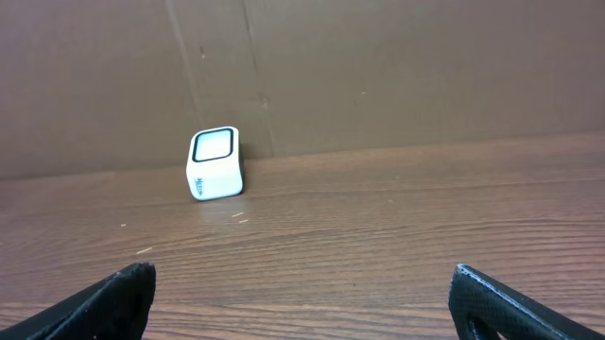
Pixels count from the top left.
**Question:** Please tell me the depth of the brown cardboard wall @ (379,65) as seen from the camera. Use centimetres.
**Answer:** 55.0 cm

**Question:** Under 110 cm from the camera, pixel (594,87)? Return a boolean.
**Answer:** True

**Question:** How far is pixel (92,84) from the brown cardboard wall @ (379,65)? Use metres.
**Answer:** 0.599 m

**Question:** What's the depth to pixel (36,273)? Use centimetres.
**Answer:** 41.9 cm

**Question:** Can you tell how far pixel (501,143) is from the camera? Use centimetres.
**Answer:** 55.4 cm

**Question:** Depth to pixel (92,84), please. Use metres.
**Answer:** 0.653 m

